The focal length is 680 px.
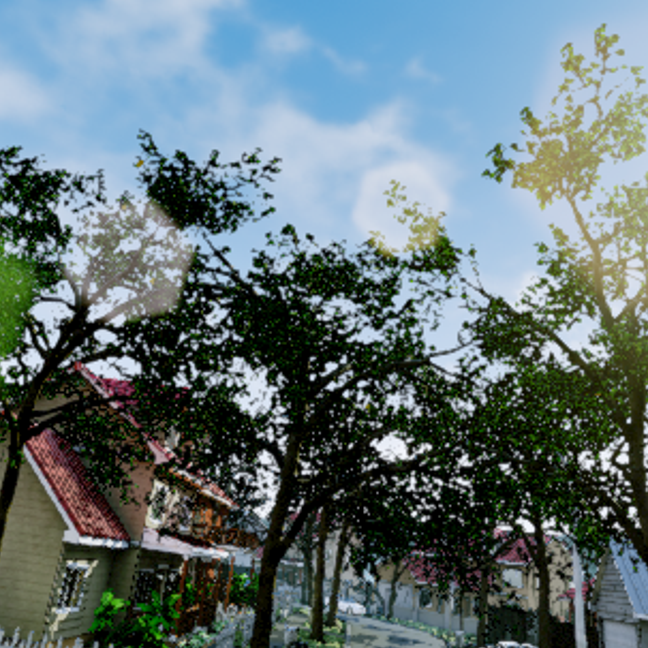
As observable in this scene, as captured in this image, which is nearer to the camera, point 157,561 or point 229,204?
point 229,204

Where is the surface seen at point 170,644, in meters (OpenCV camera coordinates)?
(-5.51, 10.87, 25.39)

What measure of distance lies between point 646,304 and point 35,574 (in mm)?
20542

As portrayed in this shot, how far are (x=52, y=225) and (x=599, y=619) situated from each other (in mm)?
34049

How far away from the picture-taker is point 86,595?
78.6ft

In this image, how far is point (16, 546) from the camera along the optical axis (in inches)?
851

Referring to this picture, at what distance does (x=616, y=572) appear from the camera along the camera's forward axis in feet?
122

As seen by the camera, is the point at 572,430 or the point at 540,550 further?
the point at 540,550

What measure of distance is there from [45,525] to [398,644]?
29.7 metres

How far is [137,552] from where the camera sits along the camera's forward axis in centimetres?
2630

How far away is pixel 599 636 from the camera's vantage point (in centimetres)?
3926

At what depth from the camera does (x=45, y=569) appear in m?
21.4

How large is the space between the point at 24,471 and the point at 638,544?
1865 centimetres

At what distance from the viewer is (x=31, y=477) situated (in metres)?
22.2

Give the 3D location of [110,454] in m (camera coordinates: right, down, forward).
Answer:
(-5.54, 3.16, 17.80)

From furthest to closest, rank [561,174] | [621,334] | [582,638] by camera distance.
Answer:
1. [582,638]
2. [621,334]
3. [561,174]

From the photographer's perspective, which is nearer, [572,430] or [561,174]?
[572,430]

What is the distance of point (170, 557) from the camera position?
31.0 metres

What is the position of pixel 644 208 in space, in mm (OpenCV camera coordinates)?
(7336, -2817, 16039)

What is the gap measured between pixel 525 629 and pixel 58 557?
116ft

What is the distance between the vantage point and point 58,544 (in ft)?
70.9

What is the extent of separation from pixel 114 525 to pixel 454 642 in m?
35.8

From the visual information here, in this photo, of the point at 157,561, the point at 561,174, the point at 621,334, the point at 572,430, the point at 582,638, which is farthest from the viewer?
the point at 157,561
